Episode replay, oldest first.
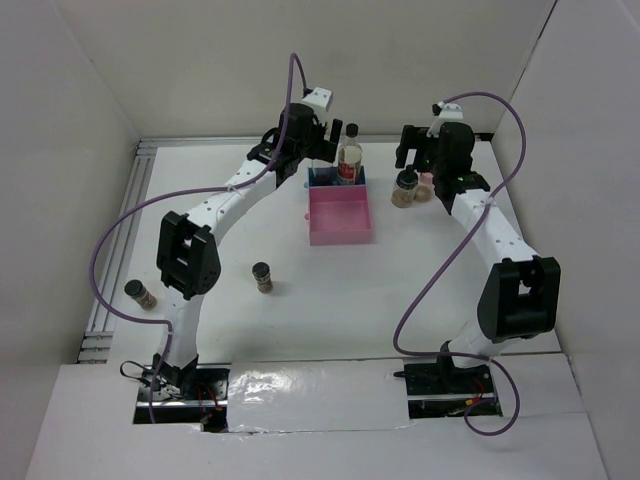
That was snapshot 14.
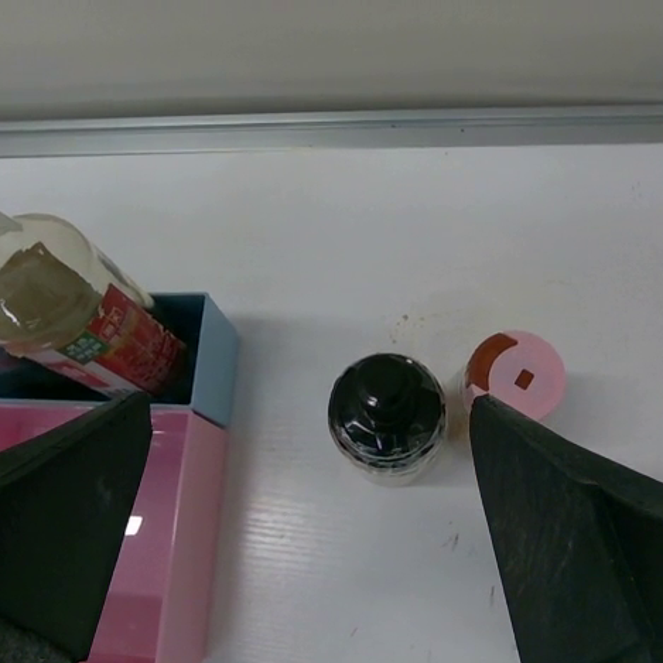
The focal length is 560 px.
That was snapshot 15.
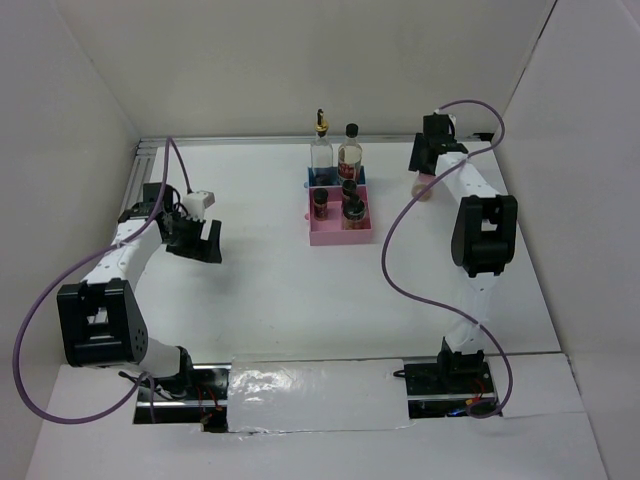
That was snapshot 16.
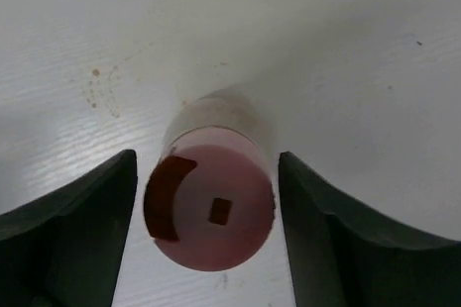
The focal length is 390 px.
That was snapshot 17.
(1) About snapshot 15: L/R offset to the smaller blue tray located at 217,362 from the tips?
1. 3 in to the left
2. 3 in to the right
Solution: 1. 3 in to the left
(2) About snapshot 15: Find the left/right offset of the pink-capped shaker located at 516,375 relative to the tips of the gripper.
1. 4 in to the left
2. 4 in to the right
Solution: 2. 4 in to the right
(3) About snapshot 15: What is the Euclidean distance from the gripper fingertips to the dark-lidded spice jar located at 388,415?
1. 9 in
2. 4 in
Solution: 2. 4 in
